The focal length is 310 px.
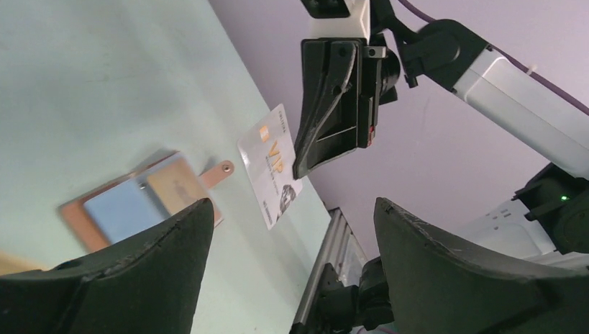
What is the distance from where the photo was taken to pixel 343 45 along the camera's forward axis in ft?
0.858

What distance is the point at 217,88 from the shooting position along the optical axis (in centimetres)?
53.8

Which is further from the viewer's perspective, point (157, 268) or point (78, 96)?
point (78, 96)

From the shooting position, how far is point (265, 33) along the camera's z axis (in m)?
0.689

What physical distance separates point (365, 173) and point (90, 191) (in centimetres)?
59.1

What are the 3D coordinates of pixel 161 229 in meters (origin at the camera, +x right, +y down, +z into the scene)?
(-0.044, 0.021, 0.102)

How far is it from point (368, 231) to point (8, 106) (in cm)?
73.0

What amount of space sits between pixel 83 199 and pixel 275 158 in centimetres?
17.5

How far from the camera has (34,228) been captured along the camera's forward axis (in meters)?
0.228

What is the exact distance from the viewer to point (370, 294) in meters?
0.455

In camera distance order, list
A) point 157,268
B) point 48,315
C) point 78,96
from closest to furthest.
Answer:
point 48,315, point 157,268, point 78,96

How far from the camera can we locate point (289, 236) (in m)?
0.539

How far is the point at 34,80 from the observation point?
0.896 ft

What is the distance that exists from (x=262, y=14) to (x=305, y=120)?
50.7cm

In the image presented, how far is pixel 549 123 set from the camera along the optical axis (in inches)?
12.51

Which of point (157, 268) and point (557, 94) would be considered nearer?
point (157, 268)

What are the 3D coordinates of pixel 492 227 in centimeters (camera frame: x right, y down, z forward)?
(25.4, 7.7, 39.3)

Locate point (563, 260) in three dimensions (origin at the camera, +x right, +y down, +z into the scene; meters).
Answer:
(0.315, 0.110, 0.356)

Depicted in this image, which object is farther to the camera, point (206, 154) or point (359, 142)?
point (206, 154)

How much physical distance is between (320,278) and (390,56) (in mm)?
392

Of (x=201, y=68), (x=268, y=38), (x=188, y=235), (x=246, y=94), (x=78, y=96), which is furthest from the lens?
(x=268, y=38)

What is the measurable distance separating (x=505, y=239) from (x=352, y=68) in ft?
0.955

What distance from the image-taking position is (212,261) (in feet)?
1.195
